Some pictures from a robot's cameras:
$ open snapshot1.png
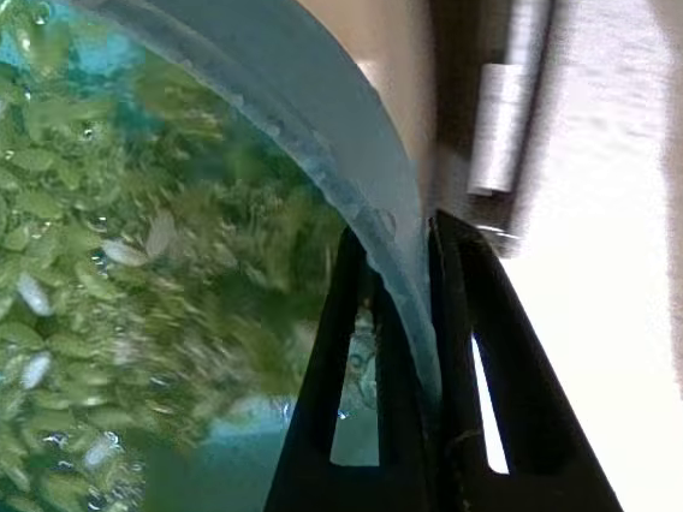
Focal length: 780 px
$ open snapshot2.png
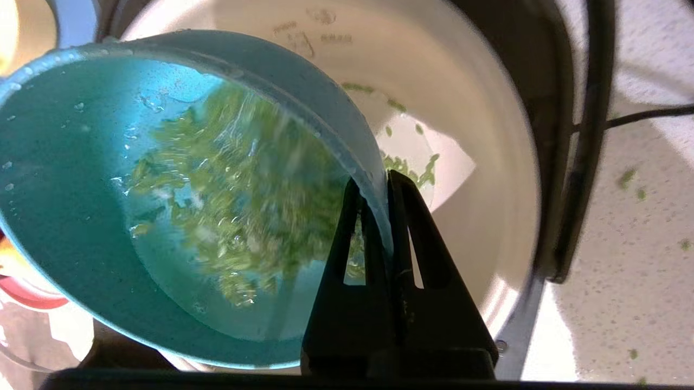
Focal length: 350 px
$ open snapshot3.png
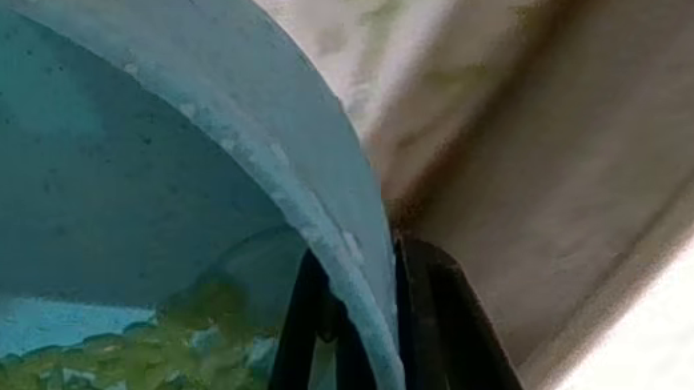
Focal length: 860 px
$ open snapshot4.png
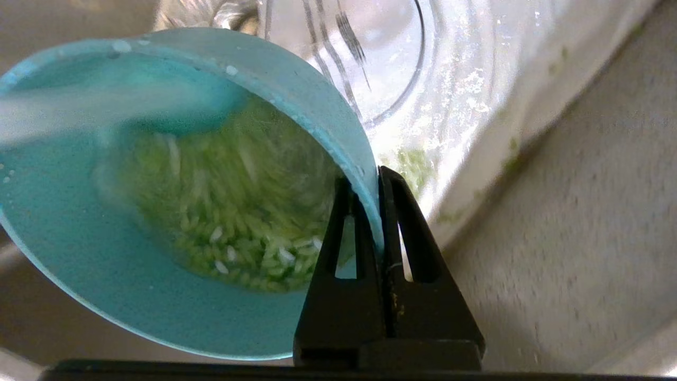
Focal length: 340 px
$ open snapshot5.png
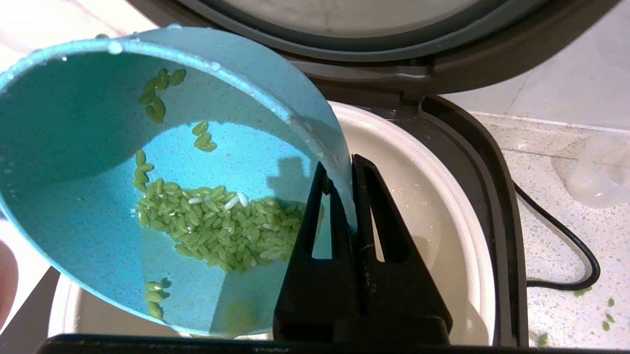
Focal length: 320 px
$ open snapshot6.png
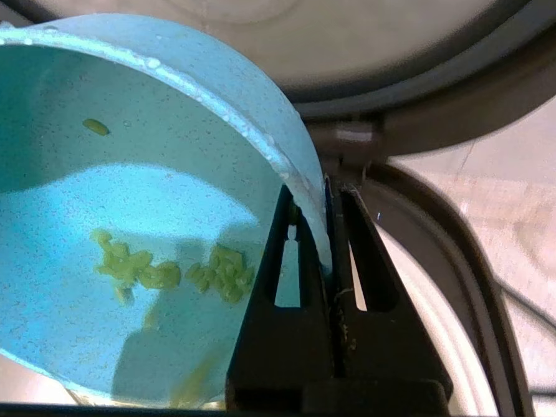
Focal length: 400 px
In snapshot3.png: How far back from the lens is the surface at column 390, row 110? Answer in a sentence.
Its depth is about 16.7 inches.

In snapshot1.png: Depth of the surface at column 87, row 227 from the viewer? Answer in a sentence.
It's 6.2 inches away.

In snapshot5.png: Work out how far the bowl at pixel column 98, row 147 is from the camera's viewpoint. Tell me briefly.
Depth: 5.7 inches.

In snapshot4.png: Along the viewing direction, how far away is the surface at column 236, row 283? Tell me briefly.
6.9 inches or so.

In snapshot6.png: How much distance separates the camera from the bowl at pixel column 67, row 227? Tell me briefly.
Somewhere near 6.9 inches.

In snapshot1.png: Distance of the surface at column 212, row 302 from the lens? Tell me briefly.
6.4 inches.

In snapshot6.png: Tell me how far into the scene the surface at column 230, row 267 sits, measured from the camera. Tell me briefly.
7.1 inches, roughly.

